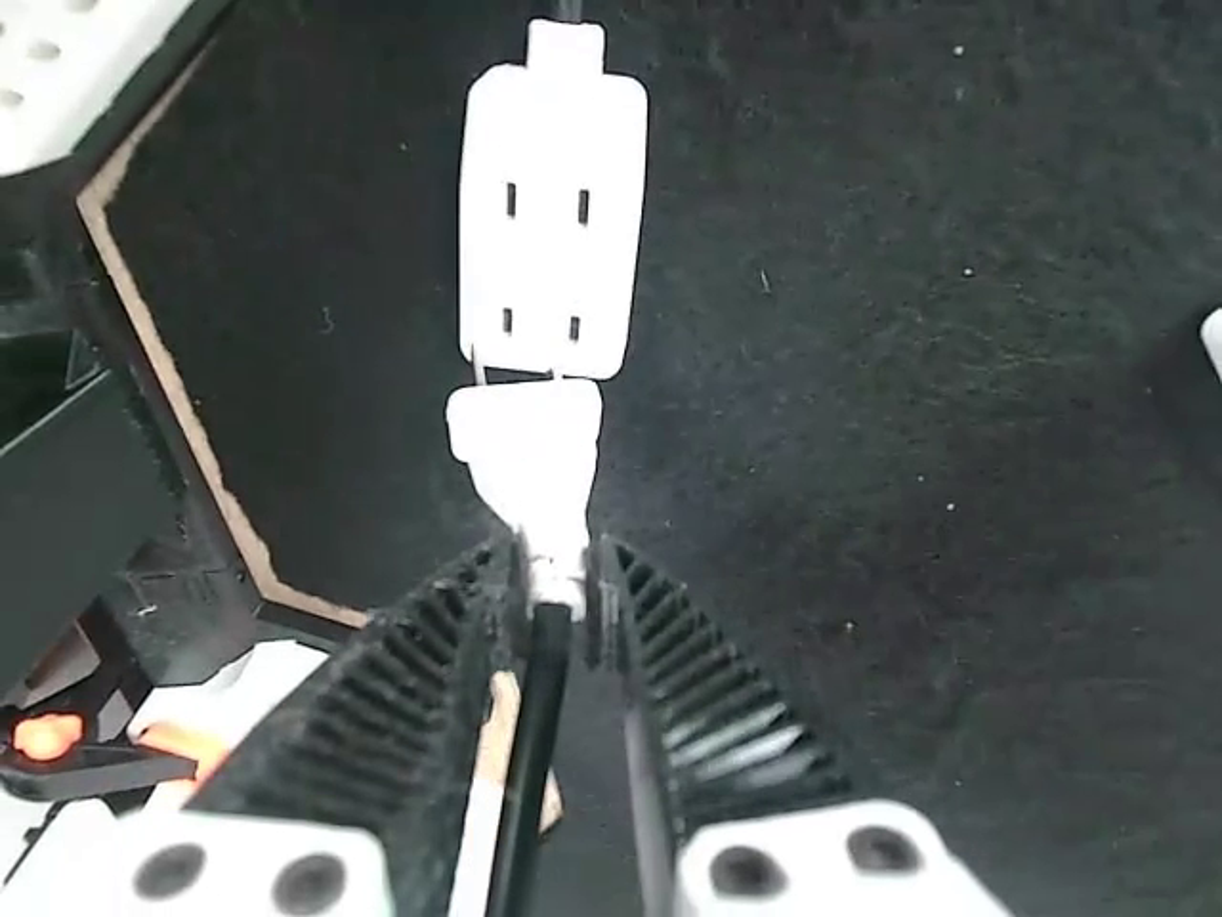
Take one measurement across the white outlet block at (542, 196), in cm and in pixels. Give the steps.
True span ≈ 2.9 cm
Edge pixels: (461, 189), (640, 205)
Span in pixels = √((640 − 461)² + (205 − 189)²) = 180 px
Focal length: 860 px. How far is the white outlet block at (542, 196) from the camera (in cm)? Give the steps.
Depth = focal length × true span ÷ span in pixels = 860 × 2.9 ÷ 180 = 13.9 cm
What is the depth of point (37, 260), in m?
0.16
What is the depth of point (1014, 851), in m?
0.24
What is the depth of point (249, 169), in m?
0.15
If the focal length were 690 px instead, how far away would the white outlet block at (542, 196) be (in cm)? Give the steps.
Depth = focal length × true span ÷ span in pixels = 690 × 2.9 ÷ 180 = 11.1 cm
